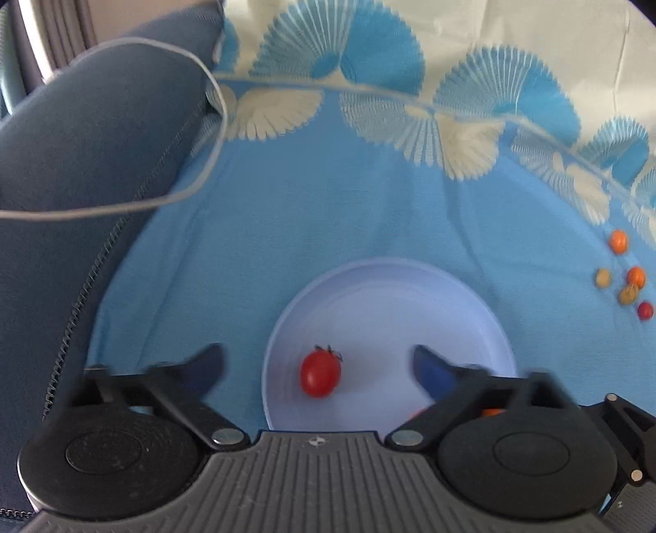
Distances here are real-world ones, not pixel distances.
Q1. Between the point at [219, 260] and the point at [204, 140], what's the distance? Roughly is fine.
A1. 194 mm

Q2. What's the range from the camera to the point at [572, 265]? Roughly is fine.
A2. 287 mm

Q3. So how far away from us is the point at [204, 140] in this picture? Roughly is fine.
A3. 347 mm

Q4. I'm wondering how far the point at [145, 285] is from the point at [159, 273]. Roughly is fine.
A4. 17 mm

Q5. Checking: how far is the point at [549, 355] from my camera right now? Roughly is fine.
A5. 229 mm

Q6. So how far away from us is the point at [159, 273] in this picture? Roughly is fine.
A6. 242 mm

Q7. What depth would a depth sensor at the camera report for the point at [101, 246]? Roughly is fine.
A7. 210 mm

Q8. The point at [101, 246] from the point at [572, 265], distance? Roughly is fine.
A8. 507 mm

